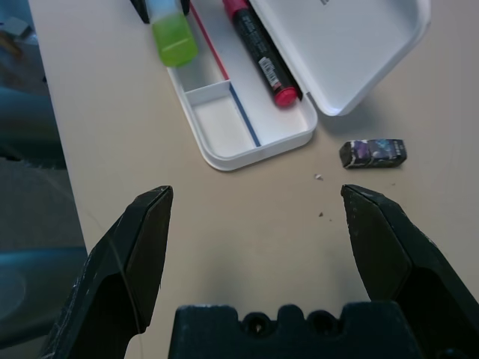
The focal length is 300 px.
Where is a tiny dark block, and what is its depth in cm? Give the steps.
Location: (372, 153)
Endpoints: (339, 154), (406, 153)
Size in the image = sqrt((406 - 339)^2 + (154 - 153)^2) = 67 px
Actual size ≈ 4.6 cm
Depth = focal length * actual size / size in the image = 300 * 4.6 / 67 = 20.6 cm
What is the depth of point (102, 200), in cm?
19.6
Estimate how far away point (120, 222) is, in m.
0.091
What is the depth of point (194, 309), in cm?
6.4
